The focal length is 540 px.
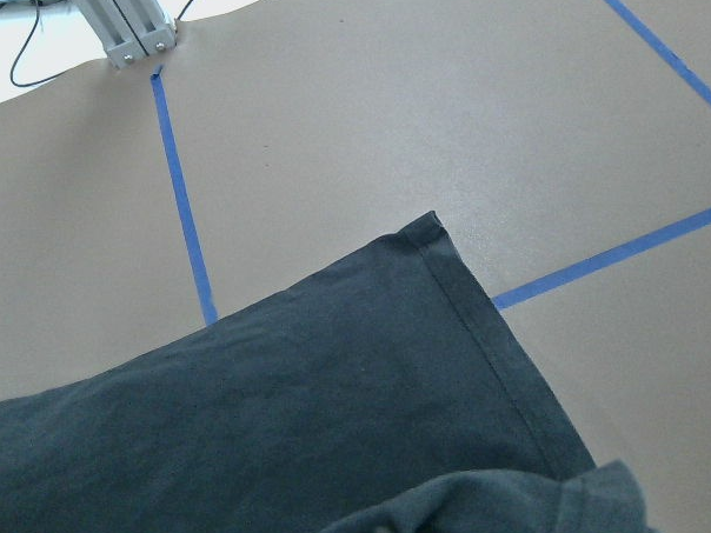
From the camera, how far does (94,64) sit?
548 mm

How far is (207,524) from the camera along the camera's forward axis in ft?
1.023

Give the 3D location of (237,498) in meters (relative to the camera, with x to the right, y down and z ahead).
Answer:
(-0.068, 0.134, 0.316)

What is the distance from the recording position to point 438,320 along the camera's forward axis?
13.72 inches

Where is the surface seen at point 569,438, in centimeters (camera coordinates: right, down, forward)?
(11.8, 9.5, 30.0)

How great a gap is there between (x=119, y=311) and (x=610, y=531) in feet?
1.124

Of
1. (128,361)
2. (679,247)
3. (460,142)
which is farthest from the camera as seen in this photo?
(460,142)

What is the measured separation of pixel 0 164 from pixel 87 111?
0.092 metres

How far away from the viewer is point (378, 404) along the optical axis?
0.328 m

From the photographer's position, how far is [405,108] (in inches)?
17.59

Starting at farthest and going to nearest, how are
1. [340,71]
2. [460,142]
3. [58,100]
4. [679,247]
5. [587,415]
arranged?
1. [58,100]
2. [340,71]
3. [460,142]
4. [679,247]
5. [587,415]

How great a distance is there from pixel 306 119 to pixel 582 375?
294mm

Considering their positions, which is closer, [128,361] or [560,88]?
[128,361]

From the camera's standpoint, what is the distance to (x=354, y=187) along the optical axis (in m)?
0.417

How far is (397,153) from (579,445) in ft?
0.799

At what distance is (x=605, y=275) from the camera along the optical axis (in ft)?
1.135

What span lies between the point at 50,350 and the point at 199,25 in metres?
0.346

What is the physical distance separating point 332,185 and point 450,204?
0.093 metres

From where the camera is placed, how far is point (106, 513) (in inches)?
12.78

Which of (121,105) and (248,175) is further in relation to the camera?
(121,105)

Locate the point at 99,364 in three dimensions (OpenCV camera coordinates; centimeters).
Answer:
(-17.9, 6.8, 38.2)

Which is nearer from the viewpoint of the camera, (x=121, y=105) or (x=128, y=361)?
(x=128, y=361)

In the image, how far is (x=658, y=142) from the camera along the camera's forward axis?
15.19 inches
